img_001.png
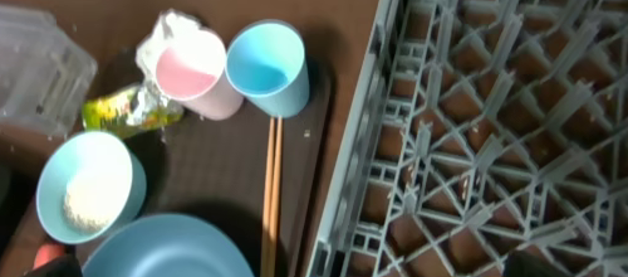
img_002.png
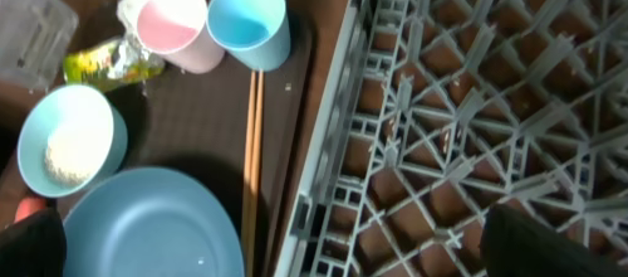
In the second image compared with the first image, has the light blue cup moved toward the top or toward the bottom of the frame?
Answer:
Toward the top
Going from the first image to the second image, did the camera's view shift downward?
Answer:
Yes
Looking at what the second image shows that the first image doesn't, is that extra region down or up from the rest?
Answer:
Down
